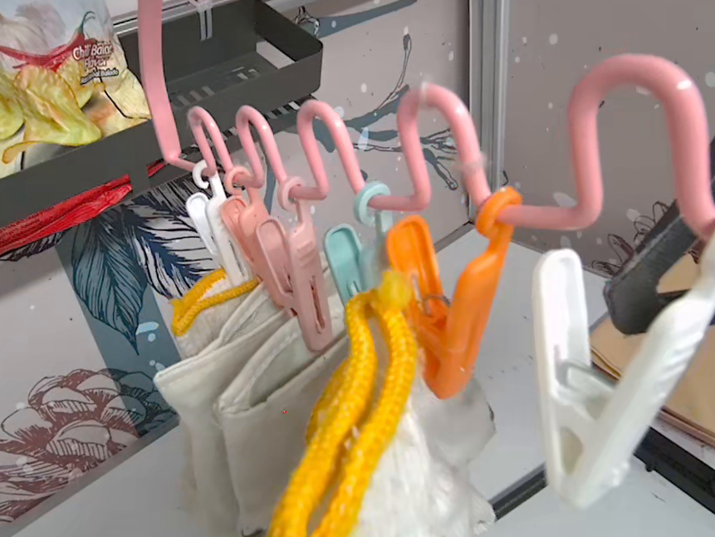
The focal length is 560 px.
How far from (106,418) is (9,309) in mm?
178

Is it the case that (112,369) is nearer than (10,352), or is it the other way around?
(10,352)

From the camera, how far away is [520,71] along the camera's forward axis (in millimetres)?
869

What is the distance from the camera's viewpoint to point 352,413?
0.100 meters

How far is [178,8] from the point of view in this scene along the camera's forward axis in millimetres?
518

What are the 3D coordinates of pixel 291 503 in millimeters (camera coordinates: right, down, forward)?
(-10, 34, 84)

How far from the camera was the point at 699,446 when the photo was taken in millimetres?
580

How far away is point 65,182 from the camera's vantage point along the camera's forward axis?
0.382 meters

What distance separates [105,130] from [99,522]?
0.393 m

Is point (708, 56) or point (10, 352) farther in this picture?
point (708, 56)

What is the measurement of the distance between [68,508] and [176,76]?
0.451 m

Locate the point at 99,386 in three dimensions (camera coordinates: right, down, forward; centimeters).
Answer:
(-31.4, 13.3, 63.9)

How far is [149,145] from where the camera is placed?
16.46 inches

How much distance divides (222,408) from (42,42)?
1.031 feet

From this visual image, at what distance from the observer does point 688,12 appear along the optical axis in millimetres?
690

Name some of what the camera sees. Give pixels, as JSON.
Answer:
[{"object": "orange peg", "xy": [446, 312]}, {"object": "knitted glove", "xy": [265, 401]}, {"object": "white peg", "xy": [585, 388]}]

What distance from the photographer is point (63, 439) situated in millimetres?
622

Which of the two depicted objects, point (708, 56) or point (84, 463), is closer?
point (84, 463)
